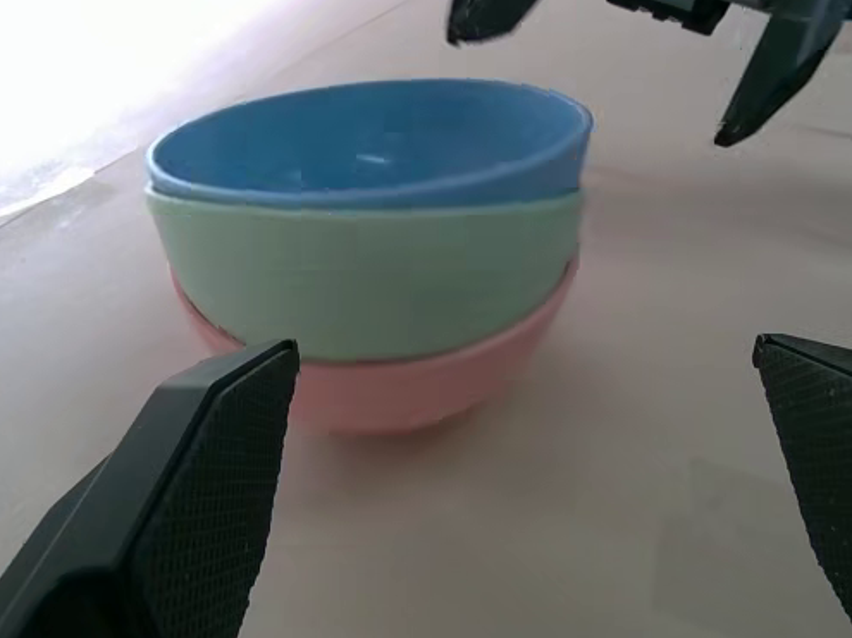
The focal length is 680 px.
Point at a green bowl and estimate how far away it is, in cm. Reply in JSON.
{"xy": [357, 284], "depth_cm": 15.2}
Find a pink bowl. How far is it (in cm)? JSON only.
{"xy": [372, 396], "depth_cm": 17.3}
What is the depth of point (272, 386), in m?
0.090
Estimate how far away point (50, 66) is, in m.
0.443
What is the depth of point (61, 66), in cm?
44.4
